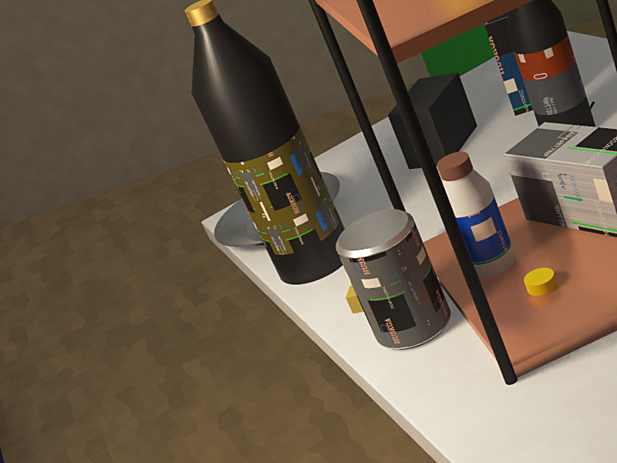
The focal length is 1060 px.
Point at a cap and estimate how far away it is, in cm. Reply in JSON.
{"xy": [540, 282], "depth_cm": 93.1}
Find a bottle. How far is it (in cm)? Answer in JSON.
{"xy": [477, 215], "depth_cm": 96.3}
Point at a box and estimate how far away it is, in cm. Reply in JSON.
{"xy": [436, 117], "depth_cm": 124.3}
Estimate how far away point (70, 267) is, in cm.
371.7
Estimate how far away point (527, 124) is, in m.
1.27
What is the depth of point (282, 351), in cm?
268.4
